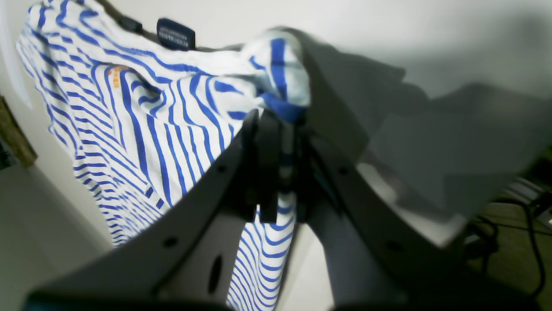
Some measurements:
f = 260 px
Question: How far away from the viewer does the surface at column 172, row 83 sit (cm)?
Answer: That's 16.6 centimeters.

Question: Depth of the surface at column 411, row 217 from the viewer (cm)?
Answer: Approximately 12.6 centimeters.

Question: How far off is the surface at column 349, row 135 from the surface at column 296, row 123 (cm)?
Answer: Best guess: 3.5 centimeters.

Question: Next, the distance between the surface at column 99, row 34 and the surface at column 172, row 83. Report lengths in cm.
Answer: About 8.4 centimeters apart.

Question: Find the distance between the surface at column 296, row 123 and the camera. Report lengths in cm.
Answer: That's 10.6 centimeters.

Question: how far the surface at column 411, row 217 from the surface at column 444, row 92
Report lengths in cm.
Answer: ~6.3 centimeters

